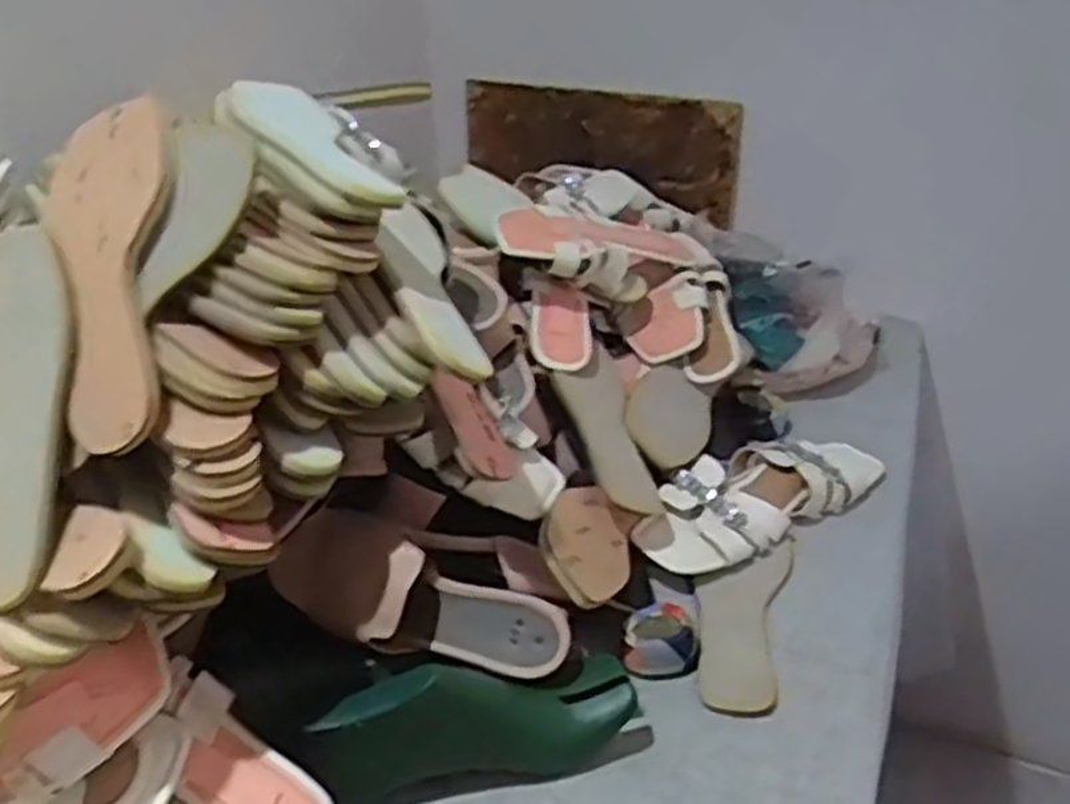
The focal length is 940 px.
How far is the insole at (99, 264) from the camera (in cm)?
57.1
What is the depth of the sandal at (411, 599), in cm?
70.6
